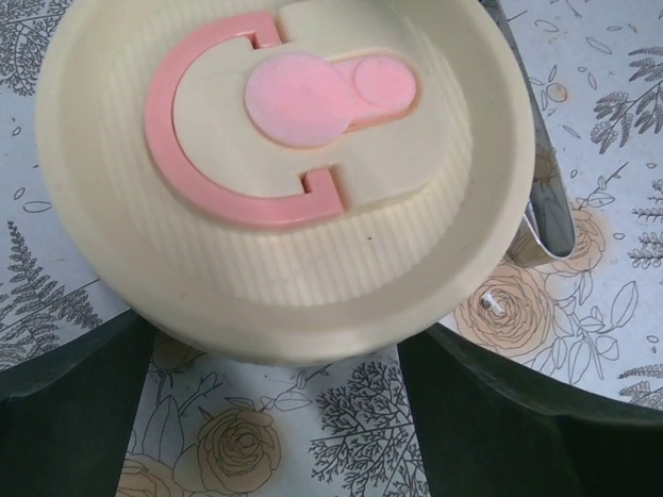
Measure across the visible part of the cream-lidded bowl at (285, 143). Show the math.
Real size ≈ 10.6 cm
Edges: (46, 182), (531, 182)
Size in pixels = 531 - 46 = 485 px
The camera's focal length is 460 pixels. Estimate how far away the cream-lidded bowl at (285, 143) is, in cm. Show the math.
Distance from the camera = focal length × real size / size in pixels = 460 × 10.6 / 485 = 10.1 cm
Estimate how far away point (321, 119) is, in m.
0.10
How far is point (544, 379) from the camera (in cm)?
8.9
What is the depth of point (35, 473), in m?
0.08
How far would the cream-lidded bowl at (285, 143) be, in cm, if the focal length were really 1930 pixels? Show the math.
Distance from the camera = focal length × real size / size in pixels = 1930 × 10.6 / 485 = 42.2 cm
